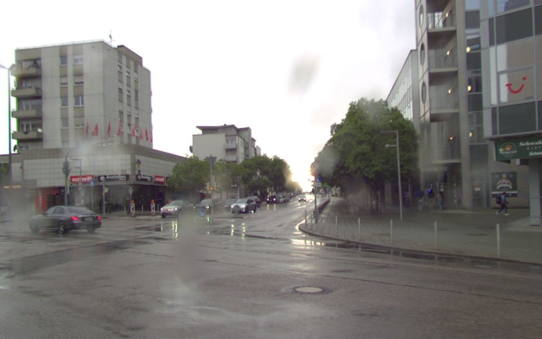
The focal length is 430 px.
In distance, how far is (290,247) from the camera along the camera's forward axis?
651 inches

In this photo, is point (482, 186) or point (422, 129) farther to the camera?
point (422, 129)

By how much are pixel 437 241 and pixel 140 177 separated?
41.9m

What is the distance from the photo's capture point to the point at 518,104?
2049 centimetres

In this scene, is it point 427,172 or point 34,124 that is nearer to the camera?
point 427,172

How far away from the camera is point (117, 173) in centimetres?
5149

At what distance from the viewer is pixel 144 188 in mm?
60341

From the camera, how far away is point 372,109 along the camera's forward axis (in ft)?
132

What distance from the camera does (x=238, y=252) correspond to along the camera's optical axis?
14.1 metres

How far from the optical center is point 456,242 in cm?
1712

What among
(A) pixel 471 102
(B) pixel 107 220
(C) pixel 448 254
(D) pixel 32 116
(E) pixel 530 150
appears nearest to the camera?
(C) pixel 448 254

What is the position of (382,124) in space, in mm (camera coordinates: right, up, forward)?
(9457, 3734, 37202)

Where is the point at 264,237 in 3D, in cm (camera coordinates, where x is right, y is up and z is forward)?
(-31, -333, 2181)

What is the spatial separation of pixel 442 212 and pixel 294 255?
91.1 ft

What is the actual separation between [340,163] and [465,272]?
2788 cm

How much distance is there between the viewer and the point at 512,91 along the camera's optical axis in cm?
2069

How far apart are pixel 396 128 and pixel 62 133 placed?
47807 mm

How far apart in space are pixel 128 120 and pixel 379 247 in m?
59.4

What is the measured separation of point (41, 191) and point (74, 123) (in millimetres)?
11928

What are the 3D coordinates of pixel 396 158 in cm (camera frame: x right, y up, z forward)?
(1038, 87, 3610)

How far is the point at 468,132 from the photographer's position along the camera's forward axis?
3750 centimetres

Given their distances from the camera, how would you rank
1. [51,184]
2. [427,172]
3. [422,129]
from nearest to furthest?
1. [422,129]
2. [427,172]
3. [51,184]
